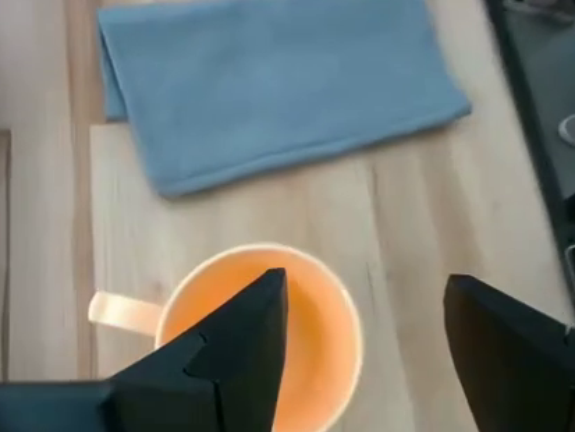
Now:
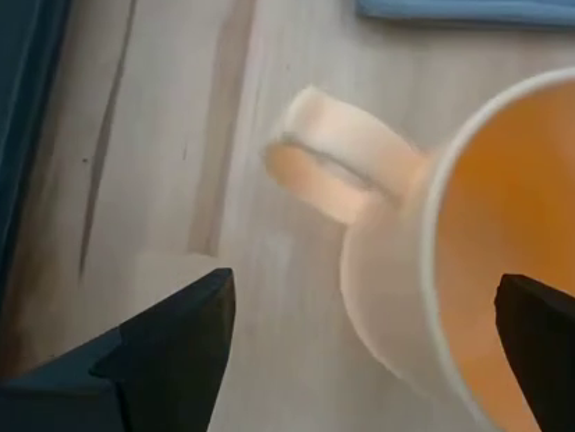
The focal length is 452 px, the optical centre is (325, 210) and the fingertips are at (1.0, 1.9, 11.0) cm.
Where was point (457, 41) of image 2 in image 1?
[238, 189]
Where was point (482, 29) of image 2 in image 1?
[253, 177]
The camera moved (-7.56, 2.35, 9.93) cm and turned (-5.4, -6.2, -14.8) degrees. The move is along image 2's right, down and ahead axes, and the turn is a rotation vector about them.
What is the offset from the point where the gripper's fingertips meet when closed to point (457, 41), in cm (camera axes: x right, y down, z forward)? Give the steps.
Same point in image 1: (238, 189)
Lens distortion: small
Corrected for the turn = (238, 189) rotated by (5.4, 6.2, 14.8) degrees = (300, 132)
Parallax in x = 300 − 457 = -157 px
Pixels from centre = 300 − 325 = -25 px
Depth = (focal length × move right − pixels from centre × move ahead) / parallax = (452 × (-7.56) − (-25) × 9.93) / (-157) = (-3417.12 − (-248.25)) / (-157) = -3168.87 / (-157) = 20.2 cm
Right of the camera = (x − centre x) × depth / focal length = (457 − 325) × 20.2 / 452 = 5.9 cm
Down from the camera = (y − centre y) × depth / focal length = (41 − 210) × 20.2 / 452 = -7.6 cm
From the fingertips = (right, down, depth) − fingertips = (5.9, -7.6, 20.2) − (1.0, 1.9, 11.0) = (4.9, -9.5, 9.2) cm
Is that point where the fingertips would close? no
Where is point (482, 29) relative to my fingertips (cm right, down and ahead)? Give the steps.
Same point in image 1: (253, 177)
Lens distortion: small
Corrected for the turn = (253, 177) rotated by (5.4, 6.2, 14.8) degrees = (318, 124)
Parallax in x = 318 − 482 = -164 px
Pixels from centre = 318 − 325 = -7 px
Depth = (focal length × move right − pixels from centre × move ahead) / parallax = (452 × (-7.56) − (-7) × 9.93) / (-164) = (-3417.12 − (-69.51)) / (-164) = -3347.61 / (-164) = 20.4 cm
Right of the camera = (x − centre x) × depth / focal length = (482 − 325) × 20.4 / 452 = 7.1 cm
Down from the camera = (y − centre y) × depth / focal length = (29 − 210) × 20.4 / 452 = -8.2 cm
From the fingertips = (right, down, depth) − fingertips = (7.1, -8.2, 20.4) − (1.0, 1.9, 11.0) = (6.1, -10.1, 9.4) cm
Is that point where the fingertips would close? no
